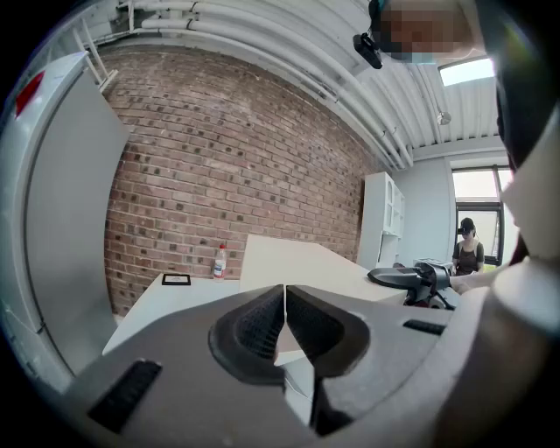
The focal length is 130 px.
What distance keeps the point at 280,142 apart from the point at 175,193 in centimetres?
80.1

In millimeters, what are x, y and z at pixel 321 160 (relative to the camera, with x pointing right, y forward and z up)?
(371, 1131, 576)

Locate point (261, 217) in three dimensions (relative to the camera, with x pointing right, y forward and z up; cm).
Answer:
(-13.7, 88.0, 3.4)

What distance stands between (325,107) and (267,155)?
1.05 m

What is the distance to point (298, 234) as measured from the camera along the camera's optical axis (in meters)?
1.04

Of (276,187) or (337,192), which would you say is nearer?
(276,187)

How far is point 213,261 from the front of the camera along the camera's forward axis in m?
0.74

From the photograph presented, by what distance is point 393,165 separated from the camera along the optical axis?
1.89 metres

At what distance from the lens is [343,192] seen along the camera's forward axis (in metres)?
1.30

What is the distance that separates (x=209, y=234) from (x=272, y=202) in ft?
1.51

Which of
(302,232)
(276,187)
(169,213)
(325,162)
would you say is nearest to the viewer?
(169,213)

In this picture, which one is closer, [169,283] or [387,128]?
[169,283]

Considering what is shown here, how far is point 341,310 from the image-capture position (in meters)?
0.06

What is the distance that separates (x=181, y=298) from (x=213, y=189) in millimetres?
601

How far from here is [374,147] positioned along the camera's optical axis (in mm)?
1704

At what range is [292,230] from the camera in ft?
3.30

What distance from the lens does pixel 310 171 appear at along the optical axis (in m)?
1.07
